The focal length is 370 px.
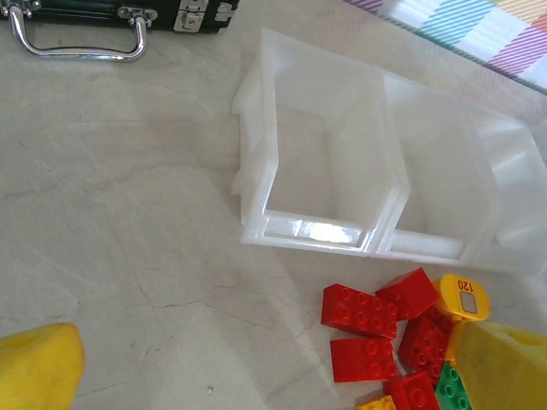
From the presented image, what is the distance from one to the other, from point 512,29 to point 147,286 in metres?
0.74

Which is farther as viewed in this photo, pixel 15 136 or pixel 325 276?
pixel 325 276

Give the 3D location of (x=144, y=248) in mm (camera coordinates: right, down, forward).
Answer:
(-96, 33, 276)

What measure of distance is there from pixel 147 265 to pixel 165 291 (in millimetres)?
23

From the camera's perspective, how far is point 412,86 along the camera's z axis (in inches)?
15.19

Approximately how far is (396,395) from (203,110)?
0.30 m

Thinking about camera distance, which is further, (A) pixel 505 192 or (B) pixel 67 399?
(A) pixel 505 192

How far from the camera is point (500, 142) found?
46.9cm

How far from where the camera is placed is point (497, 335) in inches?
3.16

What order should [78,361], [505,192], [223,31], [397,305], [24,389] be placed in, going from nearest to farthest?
[24,389], [78,361], [397,305], [223,31], [505,192]

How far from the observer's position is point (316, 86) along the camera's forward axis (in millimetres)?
376

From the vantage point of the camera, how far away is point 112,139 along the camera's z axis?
0.988 feet

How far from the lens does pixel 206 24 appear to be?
0.38 metres

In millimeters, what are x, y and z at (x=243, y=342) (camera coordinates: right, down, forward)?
(-23, 103, 278)

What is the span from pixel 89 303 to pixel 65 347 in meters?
0.18

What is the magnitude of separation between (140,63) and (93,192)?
0.469ft

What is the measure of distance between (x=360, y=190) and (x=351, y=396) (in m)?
0.17

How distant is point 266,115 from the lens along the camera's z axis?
280 millimetres

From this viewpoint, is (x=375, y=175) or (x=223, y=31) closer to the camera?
(x=375, y=175)

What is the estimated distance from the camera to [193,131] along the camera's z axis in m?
0.34

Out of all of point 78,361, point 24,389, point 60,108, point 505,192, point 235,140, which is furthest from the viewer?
point 505,192

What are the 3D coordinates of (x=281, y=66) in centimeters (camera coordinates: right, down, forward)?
(0.7, -13.0, 34.9)

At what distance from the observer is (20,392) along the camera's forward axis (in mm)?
70
